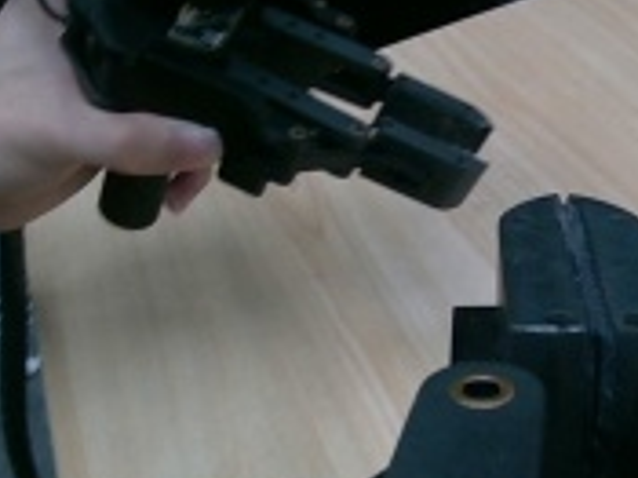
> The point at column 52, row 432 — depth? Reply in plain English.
The distance between the camera and the point at column 52, row 432 comes out to 13.2 inches.
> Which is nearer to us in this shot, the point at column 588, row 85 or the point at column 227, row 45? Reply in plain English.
Of the point at column 588, row 85 and the point at column 227, row 45, the one in front from the camera's view is the point at column 227, row 45.
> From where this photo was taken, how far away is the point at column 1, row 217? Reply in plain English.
Relative to the camera, the point at column 1, row 217 sits at a depth of 12.1 inches.
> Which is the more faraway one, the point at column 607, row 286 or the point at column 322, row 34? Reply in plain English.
Of the point at column 607, row 286 and the point at column 322, row 34, the more remote from the camera is the point at column 322, row 34.
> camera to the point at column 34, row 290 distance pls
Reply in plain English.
The estimated depth of the point at column 34, row 290 from the camera is 15.7 inches.
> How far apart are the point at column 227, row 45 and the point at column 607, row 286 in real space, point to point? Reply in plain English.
The distance from the point at column 227, row 45 to the point at column 607, row 286 is 8.1 inches.
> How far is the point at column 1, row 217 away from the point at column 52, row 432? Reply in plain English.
The distance of the point at column 1, row 217 from the point at column 52, row 432 is about 3.4 inches.
